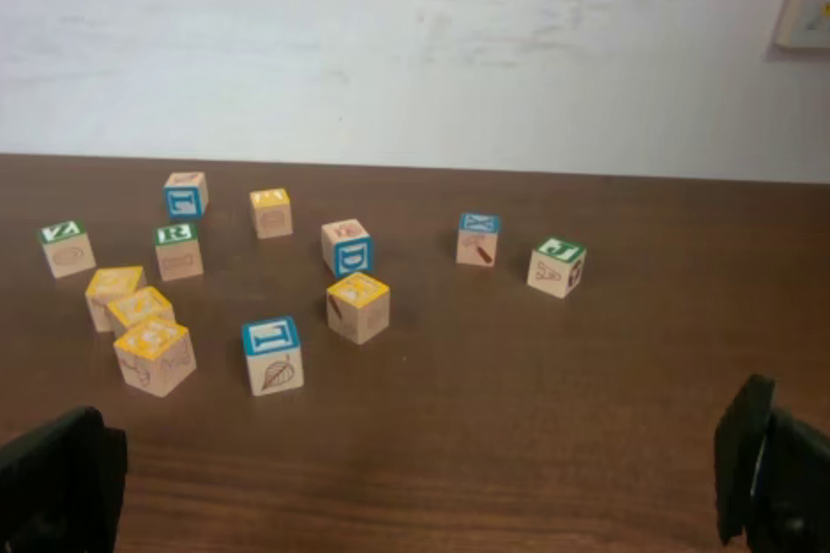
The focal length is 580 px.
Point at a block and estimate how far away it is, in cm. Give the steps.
Location: (272, 340)
Edges: (268, 321), (280, 390)
Apparent size = sqrt((280 - 268)^2 + (390 - 321)^2) = 70 px
Actual size ≈ 4.1 cm
Distance from the camera = focal length * actual size / apparent size = 580 * 4.1 / 70 = 34.0 cm
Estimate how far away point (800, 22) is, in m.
0.512
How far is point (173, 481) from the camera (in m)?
0.283
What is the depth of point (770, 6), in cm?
52.2
